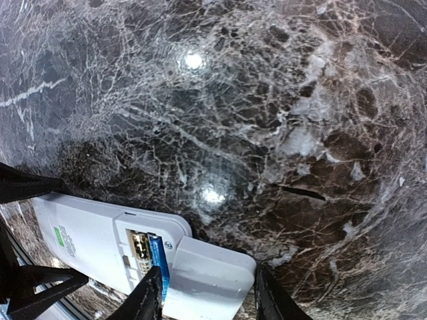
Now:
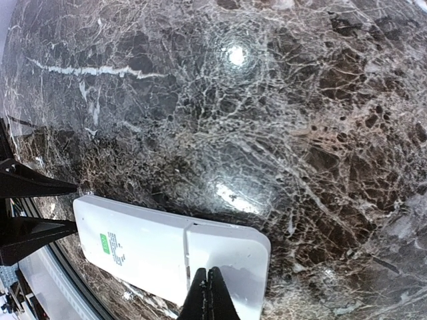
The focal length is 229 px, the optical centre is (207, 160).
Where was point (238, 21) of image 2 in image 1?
[103, 13]
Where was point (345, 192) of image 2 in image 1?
[218, 121]
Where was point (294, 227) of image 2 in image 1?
[185, 175]
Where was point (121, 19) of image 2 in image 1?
[34, 44]
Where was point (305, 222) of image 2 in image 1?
[191, 166]
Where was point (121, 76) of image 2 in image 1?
[41, 91]
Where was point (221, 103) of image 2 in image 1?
[102, 83]
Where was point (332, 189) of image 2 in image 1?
[204, 123]
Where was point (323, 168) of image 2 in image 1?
[189, 105]
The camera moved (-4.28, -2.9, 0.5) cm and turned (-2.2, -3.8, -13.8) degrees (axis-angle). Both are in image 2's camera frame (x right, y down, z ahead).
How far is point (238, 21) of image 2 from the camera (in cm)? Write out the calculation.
Match in image 1: (103, 13)
Lens distortion: too large to triangulate
Estimated depth: about 9.2 cm
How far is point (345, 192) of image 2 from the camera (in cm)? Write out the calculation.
Match in image 1: (218, 121)
Lens distortion: too large to triangulate
Estimated depth: about 8.1 cm
